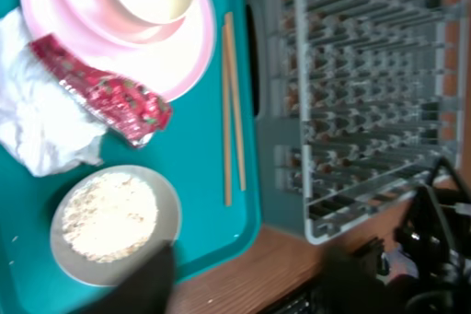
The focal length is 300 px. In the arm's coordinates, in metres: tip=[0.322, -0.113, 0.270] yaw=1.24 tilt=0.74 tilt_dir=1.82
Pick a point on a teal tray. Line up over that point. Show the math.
Teal tray: pixel (32, 287)
Going straight down, the gripper lands at: (100, 168)
Error right in the picture ~ -0.057 m
Error up in the picture ~ -0.119 m
Picture right, in the arm's axes = (cos(yaw), sin(yaw)) = (cos(1.24), sin(1.24)) = (0.325, 0.946)
Picture up, in the arm's axes = (-sin(yaw), cos(yaw)) = (-0.946, 0.325)
Move = error right * picture right + error up * picture up = -0.057 * (0.325, 0.946) + (-0.119) * (-0.946, 0.325) = (0.094, -0.093) m
New position = tip + move = (0.322, -0.113) + (0.094, -0.093) = (0.416, -0.206) m
Distance to move = sqrt(0.094**2 + (-0.093)**2) = 0.132 m
Lined up to begin with (within 0.02 m)? 0.132 >= 0.02, so no
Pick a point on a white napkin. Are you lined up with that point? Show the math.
White napkin: pixel (14, 102)
Going straight down, the gripper lands at: (100, 168)
Error right in the picture ~ -0.063 m
Error up in the picture ~ 0.059 m
Picture right, in the arm's axes = (cos(yaw), sin(yaw)) = (cos(1.24), sin(1.24)) = (0.325, 0.946)
Picture up, in the arm's axes = (-sin(yaw), cos(yaw)) = (-0.946, 0.325)
Move = error right * picture right + error up * picture up = -0.063 * (0.325, 0.946) + 0.059 * (-0.946, 0.325) = (-0.076, -0.040) m
New position = tip + move = (0.322, -0.113) + (-0.076, -0.040) = (0.246, -0.153) m
Distance to move = sqrt((-0.076)**2 + (-0.040)**2) = 0.086 m
Lined up (within 0.02 m)? 0.086 >= 0.02, so no
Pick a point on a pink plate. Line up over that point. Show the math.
Pink plate: pixel (167, 64)
Going straight down, the gripper lands at: (100, 168)
Error right in the picture ~ 0.079 m
Error up in the picture ~ 0.109 m
Picture right, in the arm's axes = (cos(yaw), sin(yaw)) = (cos(1.24), sin(1.24)) = (0.325, 0.946)
Picture up, in the arm's axes = (-sin(yaw), cos(yaw)) = (-0.946, 0.325)
Move = error right * picture right + error up * picture up = 0.079 * (0.325, 0.946) + 0.109 * (-0.946, 0.325) = (-0.077, 0.110) m
New position = tip + move = (0.322, -0.113) + (-0.077, 0.110) = (0.245, -0.003) m
Distance to move = sqrt((-0.077)**2 + 0.110**2) = 0.134 m
Lined up to begin with (within 0.02 m)? 0.134 >= 0.02, so no
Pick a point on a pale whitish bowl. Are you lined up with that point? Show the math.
Pale whitish bowl: pixel (96, 273)
Going straight down, the gripper lands at: (100, 168)
Error right in the picture ~ -0.007 m
Error up in the picture ~ -0.106 m
Picture right, in the arm's axes = (cos(yaw), sin(yaw)) = (cos(1.24), sin(1.24)) = (0.325, 0.946)
Picture up, in the arm's axes = (-sin(yaw), cos(yaw)) = (-0.946, 0.325)
Move = error right * picture right + error up * picture up = -0.007 * (0.325, 0.946) + (-0.106) * (-0.946, 0.325) = (0.098, -0.041) m
New position = tip + move = (0.322, -0.113) + (0.098, -0.041) = (0.420, -0.154) m
Distance to move = sqrt(0.098**2 + (-0.041)**2) = 0.106 m
Lined up (within 0.02 m)? 0.106 >= 0.02, so no
